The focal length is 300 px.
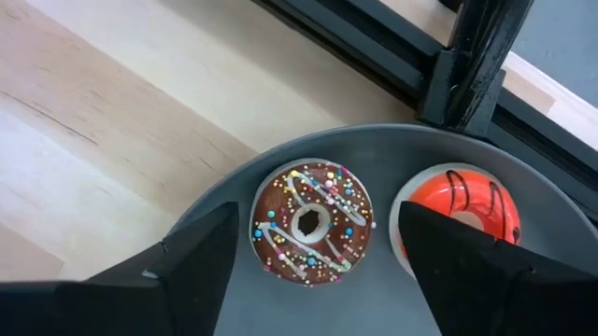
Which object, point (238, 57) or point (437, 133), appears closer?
point (437, 133)

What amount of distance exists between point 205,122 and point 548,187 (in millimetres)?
136

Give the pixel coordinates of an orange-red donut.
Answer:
[461,216]

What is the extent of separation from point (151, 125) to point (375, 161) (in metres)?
0.095

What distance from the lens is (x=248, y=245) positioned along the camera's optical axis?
0.416 ft

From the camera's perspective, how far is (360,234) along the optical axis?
0.110 m

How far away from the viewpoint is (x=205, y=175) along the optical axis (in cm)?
13.2

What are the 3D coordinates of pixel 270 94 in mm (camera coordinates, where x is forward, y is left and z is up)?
(130, 11, 31)

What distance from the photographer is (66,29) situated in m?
0.127

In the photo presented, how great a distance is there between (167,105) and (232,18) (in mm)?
46

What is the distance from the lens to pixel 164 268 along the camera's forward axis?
0.061 metres

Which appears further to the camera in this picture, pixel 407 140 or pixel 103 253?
pixel 103 253

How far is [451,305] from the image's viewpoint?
7.8cm

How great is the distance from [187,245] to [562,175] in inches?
5.37

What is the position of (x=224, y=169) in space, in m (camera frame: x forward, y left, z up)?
(0.132, 0.031, -0.001)

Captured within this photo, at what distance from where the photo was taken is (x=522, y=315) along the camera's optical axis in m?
0.057

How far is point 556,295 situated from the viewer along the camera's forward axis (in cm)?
5.1

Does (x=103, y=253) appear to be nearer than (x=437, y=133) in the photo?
No
